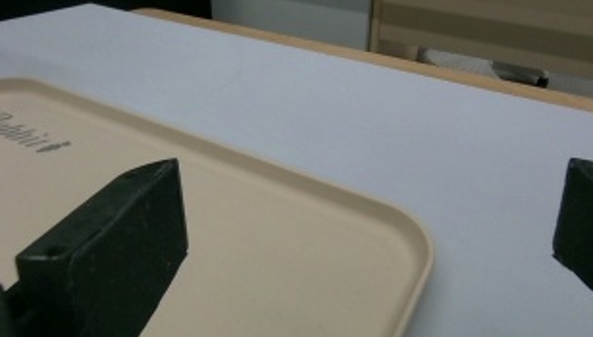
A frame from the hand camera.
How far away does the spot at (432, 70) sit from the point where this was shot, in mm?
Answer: About 471 millimetres from the camera.
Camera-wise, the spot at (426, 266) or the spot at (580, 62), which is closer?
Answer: Going with the spot at (426, 266).
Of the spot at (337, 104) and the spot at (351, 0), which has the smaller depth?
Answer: It looks like the spot at (337, 104) is nearer.
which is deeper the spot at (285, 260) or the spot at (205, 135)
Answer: The spot at (205, 135), it's more distant.
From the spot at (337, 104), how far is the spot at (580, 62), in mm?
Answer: Best guess: 1189 millimetres.
